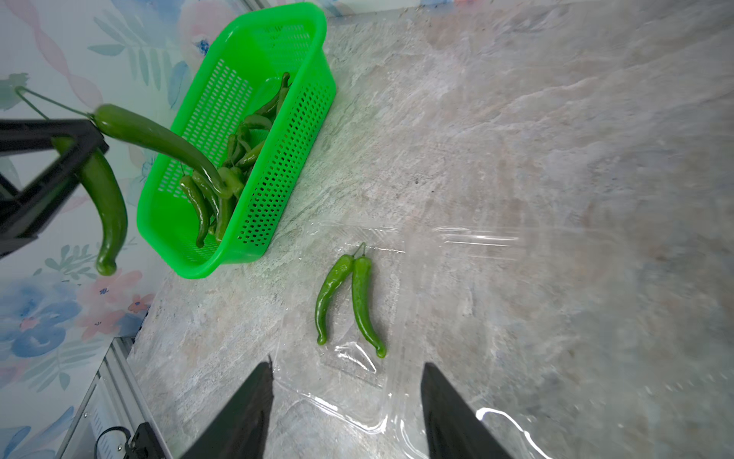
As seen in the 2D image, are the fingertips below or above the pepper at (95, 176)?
below
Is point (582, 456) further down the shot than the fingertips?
yes
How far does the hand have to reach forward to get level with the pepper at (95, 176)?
~112 millimetres
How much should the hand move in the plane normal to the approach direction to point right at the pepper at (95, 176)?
left: 180 millimetres, up: 39 millimetres
